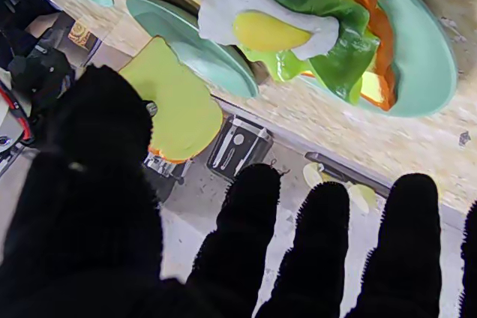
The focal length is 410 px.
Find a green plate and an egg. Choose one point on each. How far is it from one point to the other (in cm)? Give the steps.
Green plate: at (427, 70), depth ≈ 23.4 cm
Egg: at (243, 19), depth ≈ 22.3 cm
Offset in the image plane ≈ 10.7 cm
Depth offset = 23.4 − 22.3 = 1.1 cm
Distance = √(offset in the image plane² + depth offset²) = √(10.7² + 1.1²) = 10.8 cm
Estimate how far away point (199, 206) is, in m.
0.72
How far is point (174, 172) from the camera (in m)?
0.75
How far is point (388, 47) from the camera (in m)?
0.24
